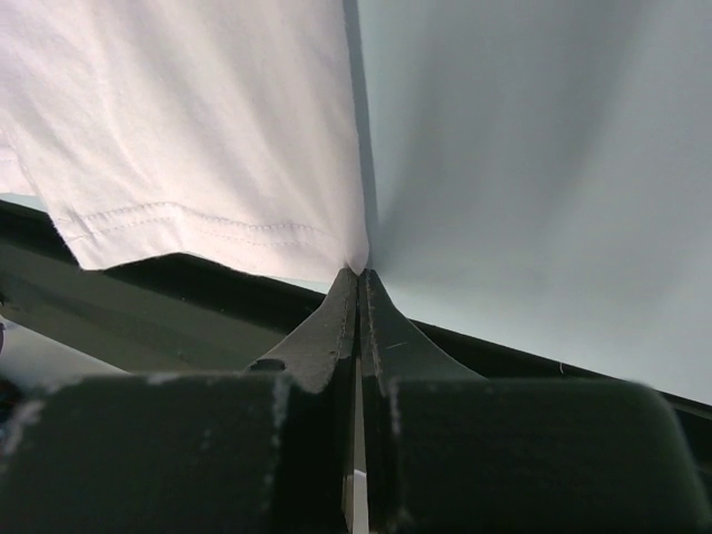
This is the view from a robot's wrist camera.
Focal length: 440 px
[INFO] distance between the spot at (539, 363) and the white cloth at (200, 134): 5.7 inches.
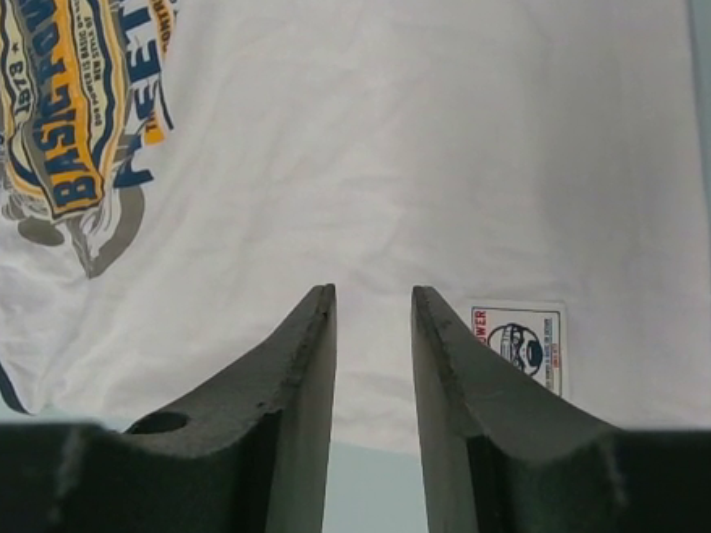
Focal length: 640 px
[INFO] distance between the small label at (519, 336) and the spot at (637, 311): 1.8 inches.
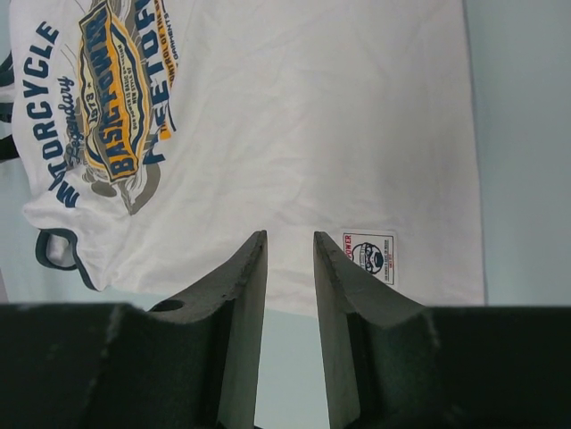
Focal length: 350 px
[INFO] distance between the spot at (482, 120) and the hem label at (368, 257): 4.2 inches.
